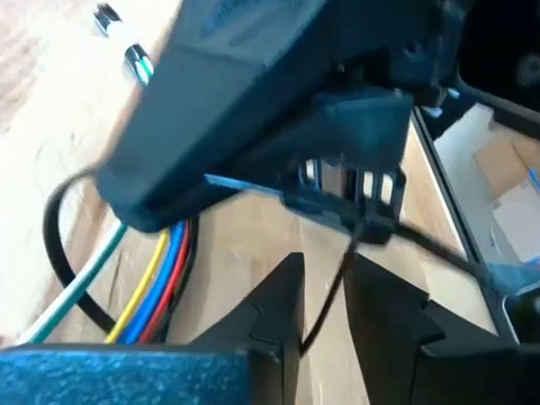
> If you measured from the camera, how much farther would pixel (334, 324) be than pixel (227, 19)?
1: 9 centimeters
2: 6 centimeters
1
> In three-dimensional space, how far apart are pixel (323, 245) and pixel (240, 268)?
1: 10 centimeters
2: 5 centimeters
2
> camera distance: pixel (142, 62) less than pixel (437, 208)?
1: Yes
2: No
1
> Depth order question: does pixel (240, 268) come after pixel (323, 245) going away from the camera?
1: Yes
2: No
2
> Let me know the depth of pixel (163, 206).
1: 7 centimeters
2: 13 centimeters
1
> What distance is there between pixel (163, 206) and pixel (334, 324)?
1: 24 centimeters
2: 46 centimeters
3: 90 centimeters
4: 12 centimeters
4
